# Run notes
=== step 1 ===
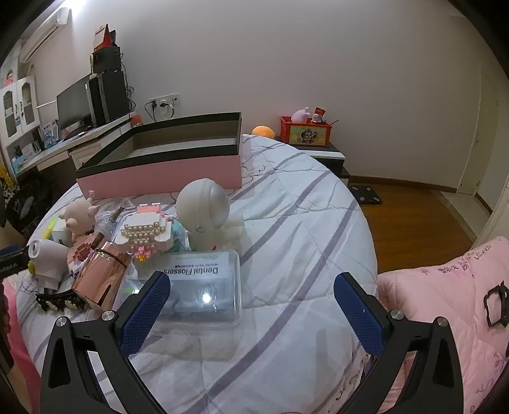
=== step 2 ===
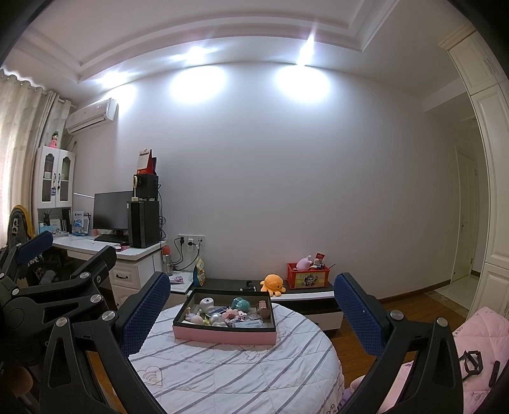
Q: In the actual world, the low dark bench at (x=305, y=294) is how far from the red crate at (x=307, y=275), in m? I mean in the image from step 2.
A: distance from the low dark bench at (x=305, y=294) to the red crate at (x=307, y=275) is roughly 0.169 meters
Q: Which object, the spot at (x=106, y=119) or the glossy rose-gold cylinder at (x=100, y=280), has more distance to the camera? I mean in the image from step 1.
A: Checking the spot at (x=106, y=119) against the glossy rose-gold cylinder at (x=100, y=280), the farther from the camera turns out to be the spot at (x=106, y=119).
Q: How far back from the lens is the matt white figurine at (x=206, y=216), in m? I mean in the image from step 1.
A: Along the camera's viewing axis, the matt white figurine at (x=206, y=216) is 0.141 meters out.
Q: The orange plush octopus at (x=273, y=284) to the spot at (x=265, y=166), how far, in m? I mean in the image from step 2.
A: Taking depth into account, the orange plush octopus at (x=273, y=284) and the spot at (x=265, y=166) are 0.973 meters apart.
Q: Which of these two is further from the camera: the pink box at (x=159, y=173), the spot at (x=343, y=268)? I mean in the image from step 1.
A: Between the pink box at (x=159, y=173) and the spot at (x=343, y=268), the one lying at greater depth is the pink box at (x=159, y=173).
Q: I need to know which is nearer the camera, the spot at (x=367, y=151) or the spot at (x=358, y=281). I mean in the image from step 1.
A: When the spot at (x=367, y=151) and the spot at (x=358, y=281) are compared by distance to the camera, the closer is the spot at (x=358, y=281).
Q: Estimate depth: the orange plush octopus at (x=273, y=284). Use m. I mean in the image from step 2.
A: In camera coordinates, the orange plush octopus at (x=273, y=284) has a depth of 1.410 meters.
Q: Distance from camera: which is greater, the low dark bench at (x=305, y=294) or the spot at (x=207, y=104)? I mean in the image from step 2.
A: Looking at the low dark bench at (x=305, y=294) and the spot at (x=207, y=104), the one further back is the spot at (x=207, y=104).
